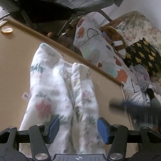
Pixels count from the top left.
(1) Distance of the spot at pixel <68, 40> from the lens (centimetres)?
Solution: 121cm
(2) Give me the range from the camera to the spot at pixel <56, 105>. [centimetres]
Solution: 21cm
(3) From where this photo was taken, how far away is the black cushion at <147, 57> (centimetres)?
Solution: 107cm
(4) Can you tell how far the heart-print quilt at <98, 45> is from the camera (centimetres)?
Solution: 96cm
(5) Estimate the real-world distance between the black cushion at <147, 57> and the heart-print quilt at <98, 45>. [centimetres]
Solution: 50cm
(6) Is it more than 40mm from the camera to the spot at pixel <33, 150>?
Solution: Yes
